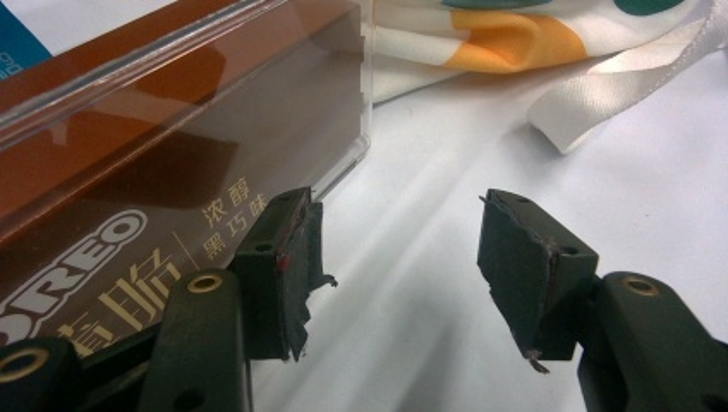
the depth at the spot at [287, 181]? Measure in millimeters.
123 millimeters

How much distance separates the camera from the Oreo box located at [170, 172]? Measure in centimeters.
8.4 centimeters

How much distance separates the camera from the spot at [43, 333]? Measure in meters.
0.075 meters

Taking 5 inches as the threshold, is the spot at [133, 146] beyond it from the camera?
No

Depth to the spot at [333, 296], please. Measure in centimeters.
12.2 centimeters

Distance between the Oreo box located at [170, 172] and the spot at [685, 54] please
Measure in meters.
0.143 meters

